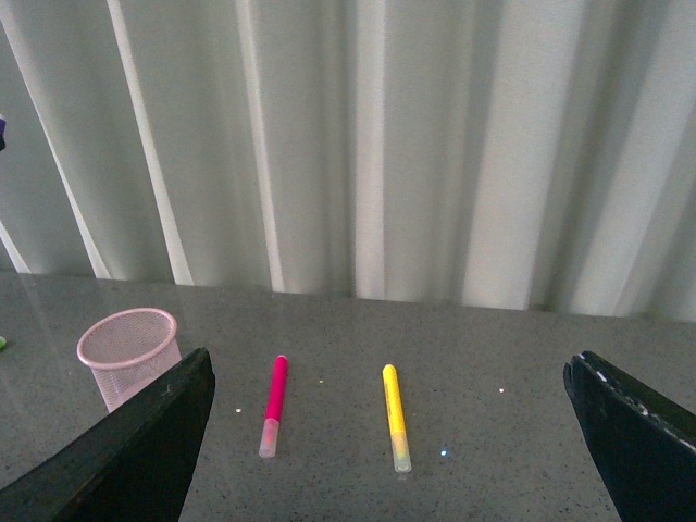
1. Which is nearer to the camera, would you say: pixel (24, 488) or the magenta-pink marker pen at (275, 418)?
pixel (24, 488)
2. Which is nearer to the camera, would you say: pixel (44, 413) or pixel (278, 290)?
pixel (44, 413)
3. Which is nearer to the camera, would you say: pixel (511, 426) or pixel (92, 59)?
pixel (511, 426)
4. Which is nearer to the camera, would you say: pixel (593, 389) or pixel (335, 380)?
pixel (593, 389)
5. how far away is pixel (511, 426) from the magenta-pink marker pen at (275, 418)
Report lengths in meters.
0.243 m
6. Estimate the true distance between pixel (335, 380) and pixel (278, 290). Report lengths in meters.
0.225 m
